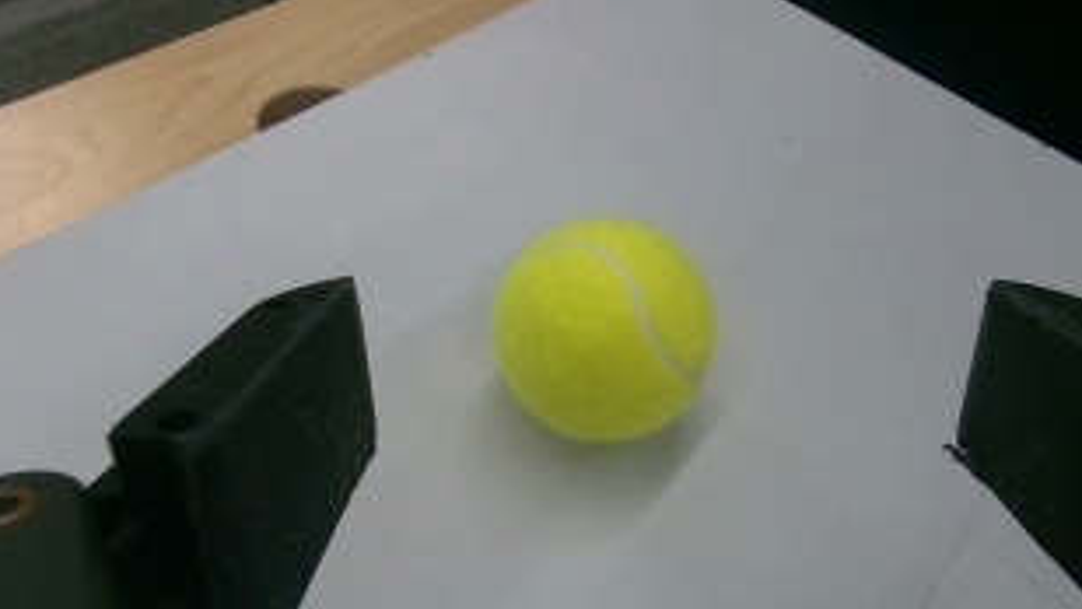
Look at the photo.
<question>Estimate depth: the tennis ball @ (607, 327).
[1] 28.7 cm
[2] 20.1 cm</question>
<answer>2</answer>
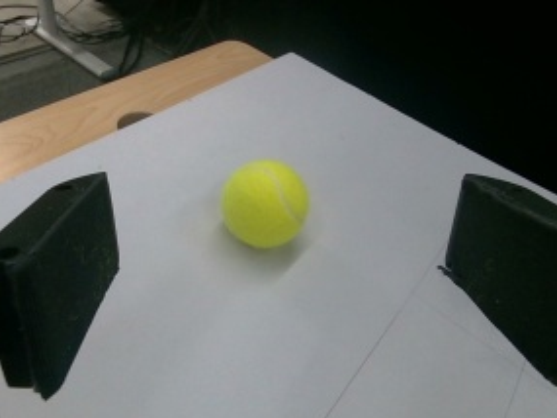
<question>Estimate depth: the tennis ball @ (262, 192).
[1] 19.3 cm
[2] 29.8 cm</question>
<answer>2</answer>
